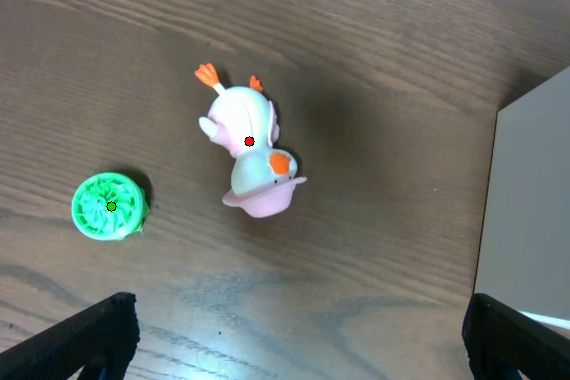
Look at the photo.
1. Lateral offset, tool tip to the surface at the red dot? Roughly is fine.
3 centimeters to the left
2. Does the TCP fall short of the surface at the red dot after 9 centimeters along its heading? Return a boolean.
True
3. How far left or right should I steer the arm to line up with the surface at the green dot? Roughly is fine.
14 centimeters to the left
